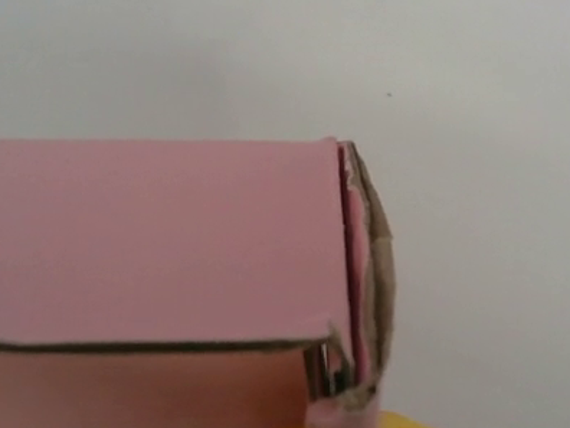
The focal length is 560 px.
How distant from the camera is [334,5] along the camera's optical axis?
330 mm

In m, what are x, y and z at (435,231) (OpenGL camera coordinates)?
(0.077, -0.009, -0.283)

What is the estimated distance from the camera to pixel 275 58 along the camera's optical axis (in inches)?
12.23

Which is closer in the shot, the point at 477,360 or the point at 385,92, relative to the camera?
the point at 477,360

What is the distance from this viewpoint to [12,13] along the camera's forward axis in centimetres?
30.0

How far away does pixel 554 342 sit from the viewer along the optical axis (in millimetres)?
268

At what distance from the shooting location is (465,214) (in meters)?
0.289

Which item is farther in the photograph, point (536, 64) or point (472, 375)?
point (536, 64)

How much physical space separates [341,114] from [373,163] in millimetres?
33

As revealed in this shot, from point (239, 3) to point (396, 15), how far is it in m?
0.092

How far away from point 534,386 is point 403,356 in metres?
0.068

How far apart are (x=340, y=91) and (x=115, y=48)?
0.118 m

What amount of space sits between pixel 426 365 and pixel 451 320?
0.026m

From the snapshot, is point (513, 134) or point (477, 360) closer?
point (477, 360)

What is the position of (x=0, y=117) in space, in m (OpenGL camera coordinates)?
(-0.132, 0.045, -0.278)

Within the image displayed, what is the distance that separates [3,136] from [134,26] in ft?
0.285

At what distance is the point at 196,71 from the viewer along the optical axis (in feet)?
0.989

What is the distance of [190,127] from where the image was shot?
28.8 cm

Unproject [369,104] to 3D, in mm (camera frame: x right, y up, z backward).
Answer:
(46, 60, -307)

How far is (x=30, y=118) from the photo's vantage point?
280 millimetres

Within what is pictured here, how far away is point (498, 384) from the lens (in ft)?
0.841
